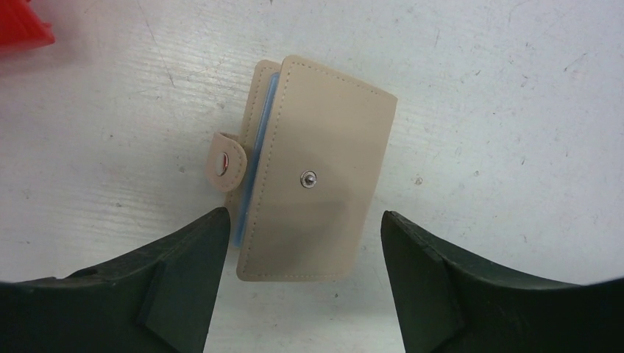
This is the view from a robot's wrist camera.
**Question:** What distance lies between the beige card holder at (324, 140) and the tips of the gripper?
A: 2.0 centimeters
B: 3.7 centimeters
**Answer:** B

